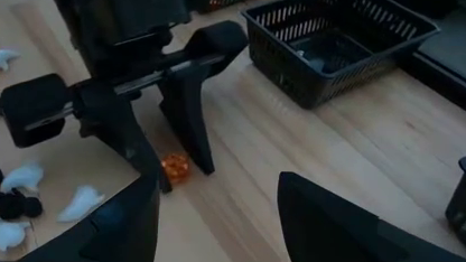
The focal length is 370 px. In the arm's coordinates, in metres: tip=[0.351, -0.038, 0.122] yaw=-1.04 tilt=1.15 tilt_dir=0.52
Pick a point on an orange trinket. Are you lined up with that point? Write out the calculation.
Orange trinket: at (176, 165)
Going straight down, the gripper lands: below the picture
Offset right in the picture: about -0.012 m
Offset up in the picture: about 0.108 m
Picture right, in the arm's axes = (cos(yaw), sin(yaw)) = (cos(-1.04), sin(-1.04)) = (0.506, -0.862)
Picture up, in the arm's axes = (-sin(yaw), cos(yaw)) = (0.862, 0.506)
Move = offset right * picture right + offset up * picture up = -0.012 * (0.506, -0.862) + 0.108 * (0.862, 0.506) = (0.087, 0.065) m
Target = tip + move = (0.351, -0.038) + (0.087, 0.065) = (0.438, 0.027) m
Length of the move = sqrt(0.087^2 + 0.065^2) = 0.109 m
Lined up (within 0.02 m)? 0.109 >= 0.02, so no
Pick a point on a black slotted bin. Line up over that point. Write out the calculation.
Black slotted bin: at (333, 34)
Going straight down, the gripper lands: below the picture
Offset right in the picture: about 0.161 m
Offset up in the picture: about 0.300 m
Picture right, in the arm's axes = (cos(yaw), sin(yaw)) = (cos(-1.04), sin(-1.04)) = (0.506, -0.862)
Picture up, in the arm's axes = (-sin(yaw), cos(yaw)) = (0.862, 0.506)
Move = offset right * picture right + offset up * picture up = 0.161 * (0.506, -0.862) + 0.300 * (0.862, 0.506) = (0.340, 0.013) m
Target = tip + move = (0.351, -0.038) + (0.340, 0.013) = (0.691, -0.025) m
Length of the move = sqrt(0.340^2 + 0.013^2) = 0.340 m
Lined up already (within 0.02 m)? 0.340 >= 0.02, so no
